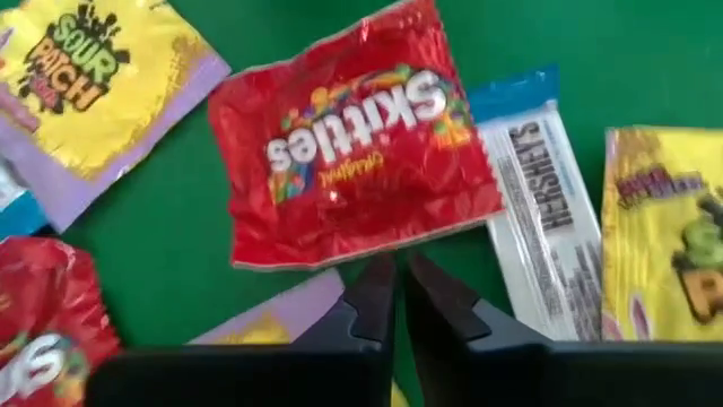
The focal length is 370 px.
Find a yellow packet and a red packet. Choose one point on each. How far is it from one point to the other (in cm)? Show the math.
Yellow packet: at (111, 67), depth ≈ 13.4 cm
Red packet: at (359, 173), depth ≈ 10.7 cm
Difference in the image plane ≈ 10.1 cm
Depth difference = 13.4 − 10.7 = 2.7 cm
Straight-line distance = √(difference in the image plane² + depth difference²) = √(10.1² + 2.7²) = 10.5 cm
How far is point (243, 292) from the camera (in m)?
0.120
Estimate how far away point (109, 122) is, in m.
0.131
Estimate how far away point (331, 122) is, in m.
0.111
